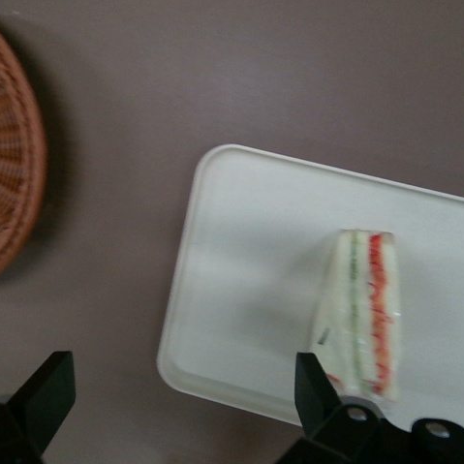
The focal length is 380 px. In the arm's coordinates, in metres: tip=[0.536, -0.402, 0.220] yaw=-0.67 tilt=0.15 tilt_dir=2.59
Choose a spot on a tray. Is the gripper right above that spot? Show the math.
Tray: pixel (267, 212)
Where the gripper would land: (235, 249)
Error right in the image: about 0.031 m
Error up in the image: about 0.038 m
Image right, in the arm's axes = (cos(yaw), sin(yaw)) = (cos(-0.67), sin(-0.67)) = (0.784, -0.621)
Image up, in the arm's axes = (-sin(yaw), cos(yaw)) = (0.621, 0.784)
Move = error right * image right + error up * image up = 0.031 * (0.784, -0.621) + 0.038 * (0.621, 0.784) = (0.048, 0.011) m
Goal = tip + move = (0.536, -0.402) + (0.048, 0.011) = (0.584, -0.391) m
Length of the move = sqrt(0.048^2 + 0.011^2) = 0.049 m
Lined up (within 0.02 m)? 0.049 >= 0.02, so no
